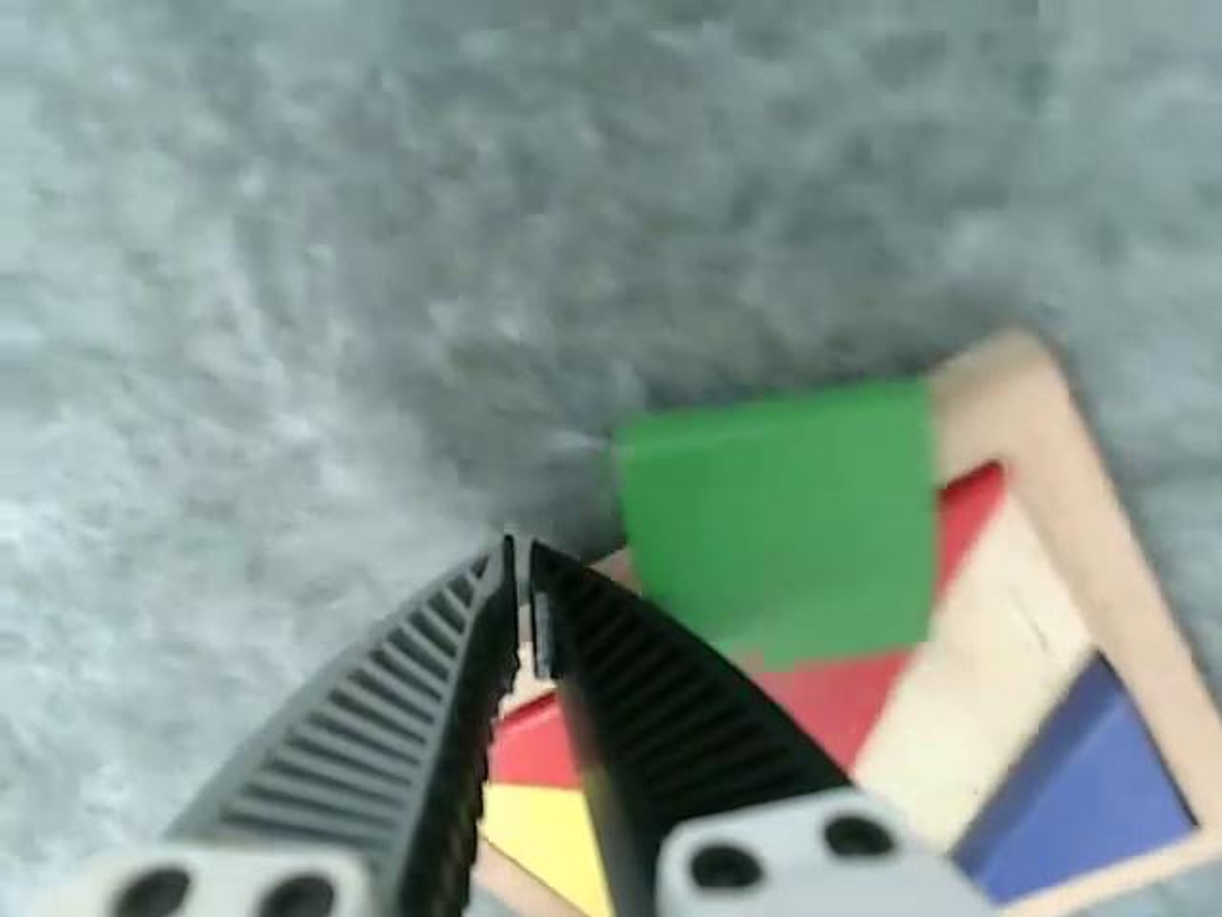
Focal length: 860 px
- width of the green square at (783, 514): 3.9 cm
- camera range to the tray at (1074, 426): 11.1 cm
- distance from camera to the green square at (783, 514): 11.0 cm
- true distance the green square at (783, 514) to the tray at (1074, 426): 3.9 cm
